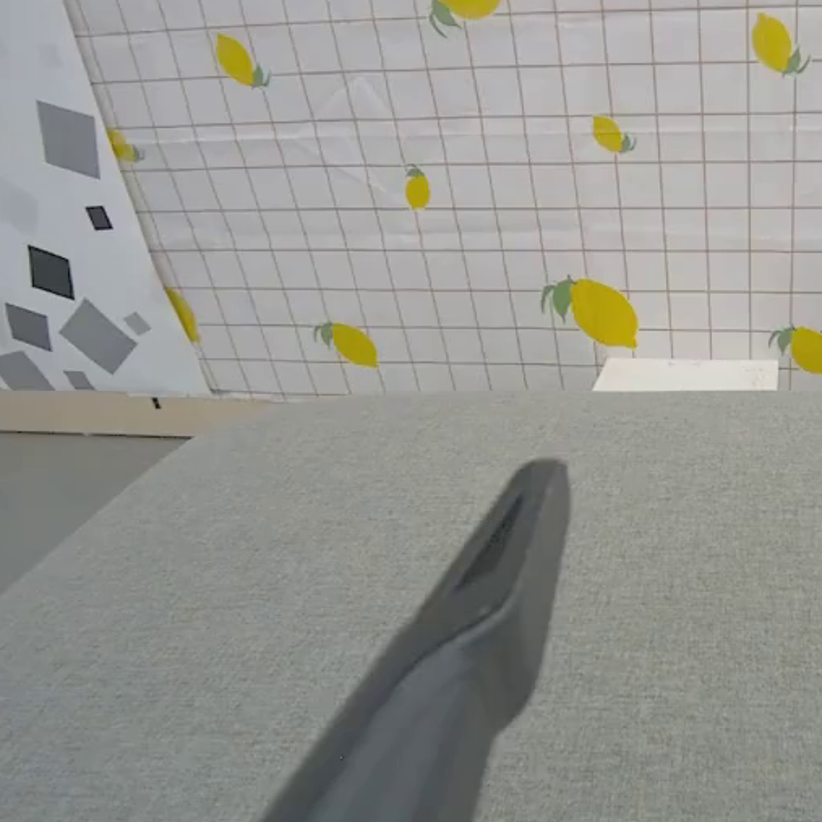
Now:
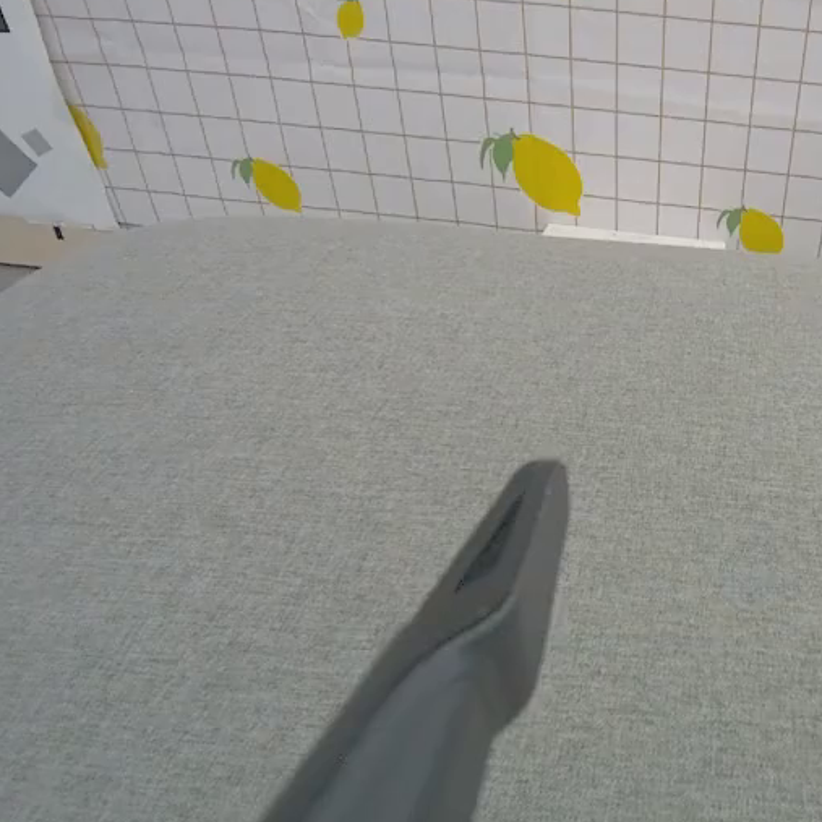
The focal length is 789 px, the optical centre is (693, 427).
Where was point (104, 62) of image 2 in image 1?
[197, 248]
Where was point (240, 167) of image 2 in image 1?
[322, 332]
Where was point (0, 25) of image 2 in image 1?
[104, 223]
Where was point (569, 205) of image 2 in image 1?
[626, 339]
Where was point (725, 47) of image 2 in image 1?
[763, 184]
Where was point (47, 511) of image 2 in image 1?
[189, 719]
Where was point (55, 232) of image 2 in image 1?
[154, 403]
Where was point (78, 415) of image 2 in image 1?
[208, 618]
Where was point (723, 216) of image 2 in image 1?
[774, 336]
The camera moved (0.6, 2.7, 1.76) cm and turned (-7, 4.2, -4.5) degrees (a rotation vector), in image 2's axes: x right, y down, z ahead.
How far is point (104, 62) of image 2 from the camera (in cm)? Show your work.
Same point in image 1: (197, 248)
Lens distortion: too large to triangulate
Depth ≈ 85.9 cm
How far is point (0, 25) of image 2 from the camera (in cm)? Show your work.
Same point in image 1: (104, 223)
Lens distortion: too large to triangulate
Depth ≈ 83.3 cm
